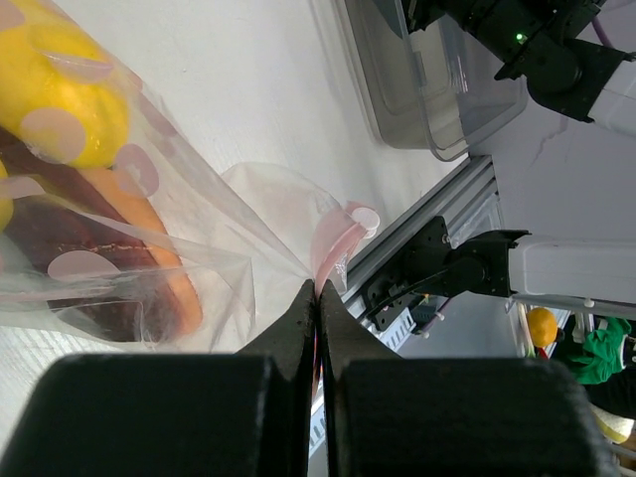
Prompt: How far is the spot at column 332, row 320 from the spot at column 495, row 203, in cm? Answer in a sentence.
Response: The distance of the spot at column 332, row 320 from the spot at column 495, row 203 is about 70.6 cm.

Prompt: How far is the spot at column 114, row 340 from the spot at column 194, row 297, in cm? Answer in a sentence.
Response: The distance of the spot at column 114, row 340 from the spot at column 194, row 297 is about 6.5 cm.

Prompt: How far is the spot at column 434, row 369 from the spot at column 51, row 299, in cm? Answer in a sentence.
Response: The distance of the spot at column 434, row 369 from the spot at column 51, row 299 is about 29.6 cm.

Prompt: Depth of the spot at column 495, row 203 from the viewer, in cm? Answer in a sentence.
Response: The spot at column 495, row 203 has a depth from the camera of 72.3 cm.

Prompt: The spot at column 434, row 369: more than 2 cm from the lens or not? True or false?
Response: true

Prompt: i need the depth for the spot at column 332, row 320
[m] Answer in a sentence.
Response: Relative to the camera, the spot at column 332, row 320 sits at a depth of 0.102 m.

